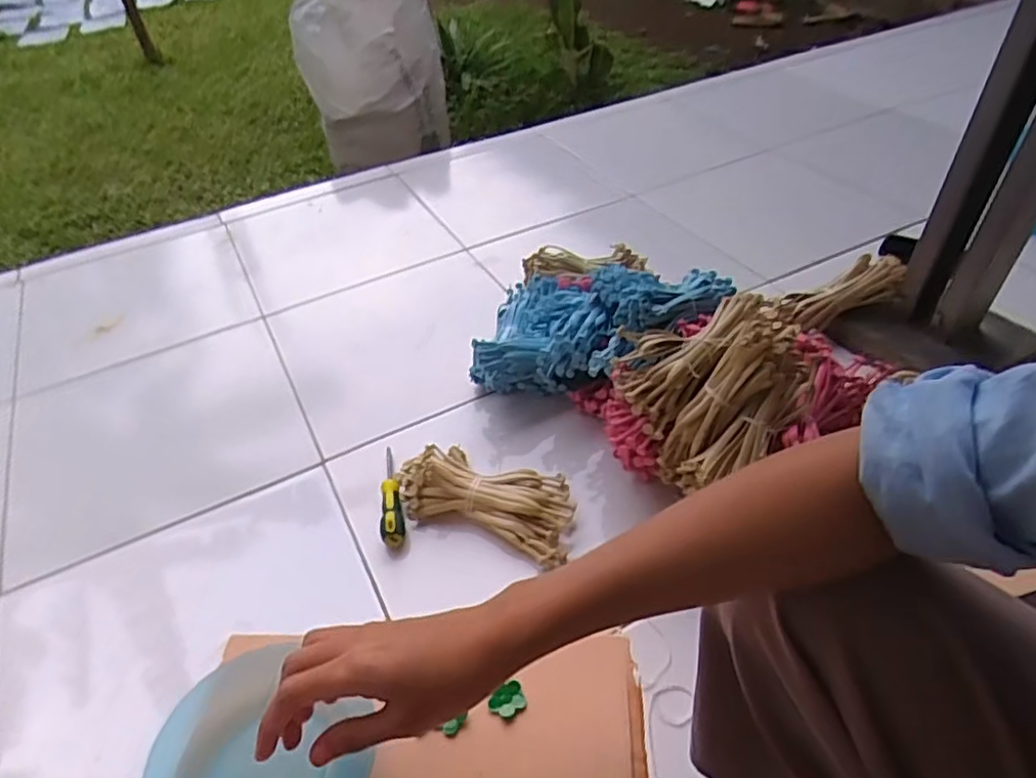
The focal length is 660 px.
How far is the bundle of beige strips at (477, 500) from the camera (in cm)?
83.1
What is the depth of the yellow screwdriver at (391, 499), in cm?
84.7
